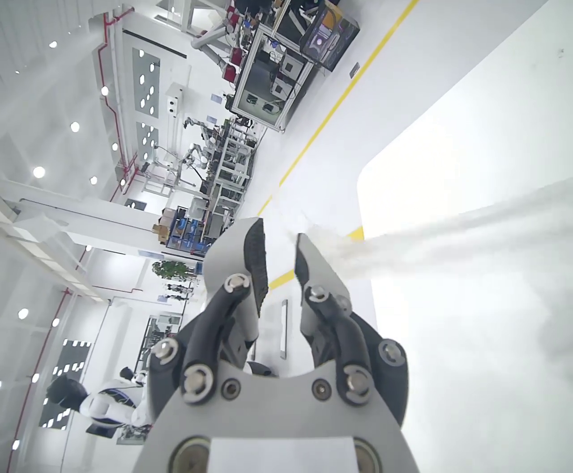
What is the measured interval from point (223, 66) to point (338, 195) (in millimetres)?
2895

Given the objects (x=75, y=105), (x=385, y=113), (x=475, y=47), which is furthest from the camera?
(x=75, y=105)

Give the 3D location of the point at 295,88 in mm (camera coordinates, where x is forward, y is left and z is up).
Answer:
(2786, -221, 1999)

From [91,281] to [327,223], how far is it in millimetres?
8229

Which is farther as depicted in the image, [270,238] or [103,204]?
[103,204]

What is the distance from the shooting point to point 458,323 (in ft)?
0.866

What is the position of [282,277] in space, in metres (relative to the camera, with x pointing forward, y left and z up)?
(2.132, -0.037, -0.392)

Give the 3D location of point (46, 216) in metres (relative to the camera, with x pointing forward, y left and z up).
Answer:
(4.935, 5.791, 0.554)

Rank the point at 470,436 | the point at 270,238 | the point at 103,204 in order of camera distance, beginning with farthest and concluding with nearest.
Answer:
the point at 103,204 → the point at 270,238 → the point at 470,436

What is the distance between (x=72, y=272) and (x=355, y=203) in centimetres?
777.4

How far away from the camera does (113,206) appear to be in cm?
602.0

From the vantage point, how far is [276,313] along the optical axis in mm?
2056

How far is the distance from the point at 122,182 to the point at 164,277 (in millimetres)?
3790

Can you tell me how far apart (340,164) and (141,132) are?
25.801ft

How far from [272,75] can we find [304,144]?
1.318 metres

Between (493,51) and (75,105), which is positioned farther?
(75,105)

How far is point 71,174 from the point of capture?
18.084 ft

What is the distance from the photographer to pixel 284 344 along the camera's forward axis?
69.78 inches

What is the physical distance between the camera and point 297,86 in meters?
2.766

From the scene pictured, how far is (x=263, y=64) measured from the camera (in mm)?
2998

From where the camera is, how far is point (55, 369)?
5730mm

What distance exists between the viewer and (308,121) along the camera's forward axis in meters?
2.538

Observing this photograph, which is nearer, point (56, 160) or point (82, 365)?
point (56, 160)
